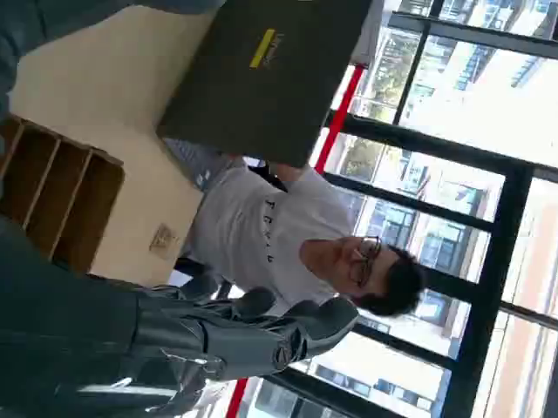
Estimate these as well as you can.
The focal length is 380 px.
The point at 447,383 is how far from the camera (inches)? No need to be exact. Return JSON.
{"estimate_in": 129}

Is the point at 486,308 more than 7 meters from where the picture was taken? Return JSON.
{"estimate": false}

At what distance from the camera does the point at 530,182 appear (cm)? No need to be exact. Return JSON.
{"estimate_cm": 325}

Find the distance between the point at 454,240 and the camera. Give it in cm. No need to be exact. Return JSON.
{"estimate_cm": 341}

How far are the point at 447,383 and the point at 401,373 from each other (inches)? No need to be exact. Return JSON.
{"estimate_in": 15}

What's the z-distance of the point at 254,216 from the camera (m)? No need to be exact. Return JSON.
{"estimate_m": 1.08}

